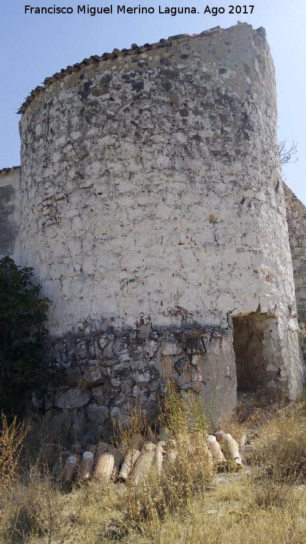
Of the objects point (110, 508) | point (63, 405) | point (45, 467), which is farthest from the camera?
point (63, 405)

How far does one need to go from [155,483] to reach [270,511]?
3.14ft

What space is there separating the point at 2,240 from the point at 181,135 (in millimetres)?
3477

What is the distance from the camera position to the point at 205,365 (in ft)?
21.1

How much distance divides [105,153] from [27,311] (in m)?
2.49

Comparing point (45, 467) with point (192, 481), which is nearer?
point (192, 481)

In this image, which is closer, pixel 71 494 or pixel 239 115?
pixel 71 494

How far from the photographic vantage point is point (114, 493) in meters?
4.61

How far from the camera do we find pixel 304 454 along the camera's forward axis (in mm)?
5059

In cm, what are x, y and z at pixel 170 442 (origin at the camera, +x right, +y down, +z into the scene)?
(18, 176, 523)

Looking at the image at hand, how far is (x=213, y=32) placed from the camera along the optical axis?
7488mm

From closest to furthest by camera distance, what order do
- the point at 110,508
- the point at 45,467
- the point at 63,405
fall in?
the point at 110,508, the point at 45,467, the point at 63,405

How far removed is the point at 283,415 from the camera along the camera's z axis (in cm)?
634

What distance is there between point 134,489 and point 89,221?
386 centimetres

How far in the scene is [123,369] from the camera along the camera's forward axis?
646 centimetres

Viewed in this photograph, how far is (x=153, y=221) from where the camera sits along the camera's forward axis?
22.5ft

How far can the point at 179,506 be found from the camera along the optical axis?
4145 millimetres

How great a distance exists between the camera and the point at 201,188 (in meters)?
7.02

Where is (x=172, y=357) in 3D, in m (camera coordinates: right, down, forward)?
(0.25, 1.08, 6.44)

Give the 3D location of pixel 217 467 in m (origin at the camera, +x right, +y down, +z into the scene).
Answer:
(0.65, 1.96, 5.09)

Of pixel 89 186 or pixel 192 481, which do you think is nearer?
pixel 192 481

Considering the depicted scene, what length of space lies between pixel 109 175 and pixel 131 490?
430 centimetres

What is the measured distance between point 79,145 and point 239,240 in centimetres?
267
